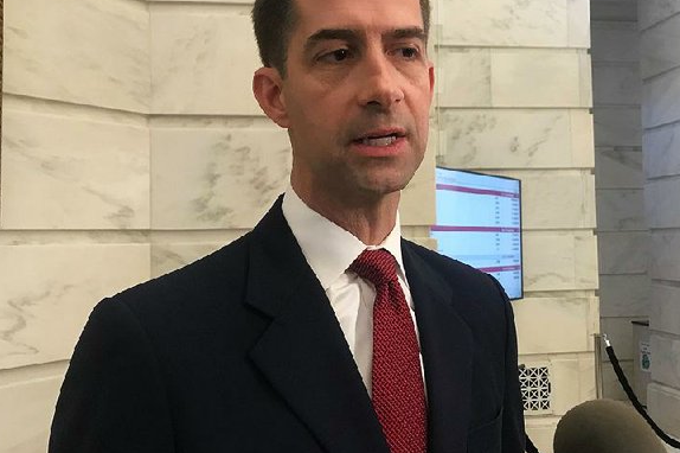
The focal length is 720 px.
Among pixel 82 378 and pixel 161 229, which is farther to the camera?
pixel 161 229

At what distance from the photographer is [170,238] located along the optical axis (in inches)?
104

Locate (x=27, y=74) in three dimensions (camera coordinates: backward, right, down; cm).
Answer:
(-226, -97, -48)

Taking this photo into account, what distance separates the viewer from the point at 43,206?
7.53ft

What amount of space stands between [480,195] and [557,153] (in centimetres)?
101

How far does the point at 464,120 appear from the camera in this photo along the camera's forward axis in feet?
19.0

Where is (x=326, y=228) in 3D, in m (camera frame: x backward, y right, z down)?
(-1.22, -0.02, 0.00)

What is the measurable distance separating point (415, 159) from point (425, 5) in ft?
1.32

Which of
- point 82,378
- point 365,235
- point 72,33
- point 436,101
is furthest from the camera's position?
point 436,101

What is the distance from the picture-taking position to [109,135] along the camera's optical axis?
247 centimetres

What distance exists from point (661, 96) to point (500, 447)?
6502 millimetres

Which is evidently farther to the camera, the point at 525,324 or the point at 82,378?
the point at 525,324

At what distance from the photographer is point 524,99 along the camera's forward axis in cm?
585

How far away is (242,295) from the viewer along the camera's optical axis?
116 centimetres

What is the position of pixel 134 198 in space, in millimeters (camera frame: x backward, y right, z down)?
(-2554, -724, -99)

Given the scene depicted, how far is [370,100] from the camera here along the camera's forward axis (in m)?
1.15

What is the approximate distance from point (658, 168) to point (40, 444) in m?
6.35

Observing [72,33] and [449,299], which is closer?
[449,299]

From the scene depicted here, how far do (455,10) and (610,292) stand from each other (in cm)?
460

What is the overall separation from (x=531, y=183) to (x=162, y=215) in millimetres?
3900

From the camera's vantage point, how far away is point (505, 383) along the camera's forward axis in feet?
4.57

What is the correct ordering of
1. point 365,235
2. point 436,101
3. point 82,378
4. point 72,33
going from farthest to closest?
point 436,101, point 72,33, point 365,235, point 82,378

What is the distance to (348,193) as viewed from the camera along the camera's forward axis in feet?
3.94
